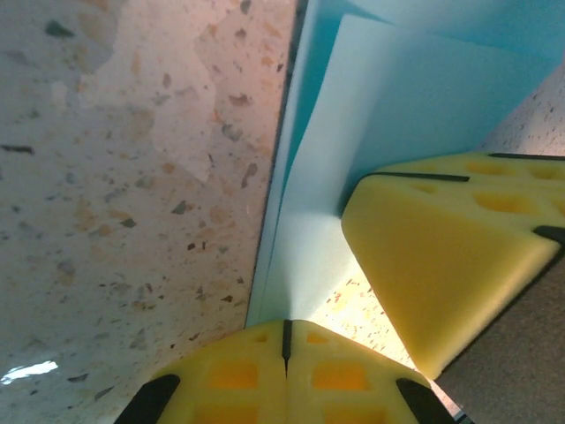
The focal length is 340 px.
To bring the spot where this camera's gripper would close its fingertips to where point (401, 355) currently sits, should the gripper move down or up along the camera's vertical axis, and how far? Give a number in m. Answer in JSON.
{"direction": "down", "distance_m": 0.034}

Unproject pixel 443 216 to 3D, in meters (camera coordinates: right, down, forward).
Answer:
(0.029, 0.001, 0.061)

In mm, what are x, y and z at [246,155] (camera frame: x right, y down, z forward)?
(-6, -10, 62)

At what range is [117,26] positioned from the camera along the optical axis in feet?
0.140

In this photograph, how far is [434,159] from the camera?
91 mm

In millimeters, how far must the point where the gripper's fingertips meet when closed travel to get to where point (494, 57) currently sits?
96

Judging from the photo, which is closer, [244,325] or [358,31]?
[358,31]

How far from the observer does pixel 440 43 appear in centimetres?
7.8

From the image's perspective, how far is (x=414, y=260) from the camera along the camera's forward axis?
2.59 inches

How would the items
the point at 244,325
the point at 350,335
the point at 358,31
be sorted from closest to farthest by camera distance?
the point at 358,31, the point at 244,325, the point at 350,335

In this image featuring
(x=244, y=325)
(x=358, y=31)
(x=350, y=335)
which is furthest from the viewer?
(x=350, y=335)

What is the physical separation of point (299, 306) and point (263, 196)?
3.9 cm

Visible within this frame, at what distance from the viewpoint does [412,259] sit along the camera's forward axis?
0.066 m

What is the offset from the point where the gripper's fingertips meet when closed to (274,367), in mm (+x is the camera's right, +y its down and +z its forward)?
(-3, -4, -27)

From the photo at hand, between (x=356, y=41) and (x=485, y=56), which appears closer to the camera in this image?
(x=356, y=41)

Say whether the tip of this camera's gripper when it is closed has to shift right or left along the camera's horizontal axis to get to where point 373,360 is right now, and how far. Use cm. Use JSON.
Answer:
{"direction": "right", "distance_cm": 1.7}

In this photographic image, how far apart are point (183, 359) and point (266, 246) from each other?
2.9 centimetres

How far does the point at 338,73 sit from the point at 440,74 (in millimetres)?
33

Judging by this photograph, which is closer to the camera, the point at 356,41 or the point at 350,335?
the point at 356,41

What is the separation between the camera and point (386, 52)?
0.228ft

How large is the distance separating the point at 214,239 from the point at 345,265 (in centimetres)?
4.5

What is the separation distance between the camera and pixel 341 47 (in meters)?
0.063

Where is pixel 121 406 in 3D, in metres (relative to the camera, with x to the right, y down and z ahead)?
(-0.034, 0.042, 0.073)

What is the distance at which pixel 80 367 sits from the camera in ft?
0.204

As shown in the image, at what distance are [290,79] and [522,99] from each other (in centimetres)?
9.8

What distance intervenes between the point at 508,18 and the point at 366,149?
0.181 feet

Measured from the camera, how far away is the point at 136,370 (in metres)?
0.070
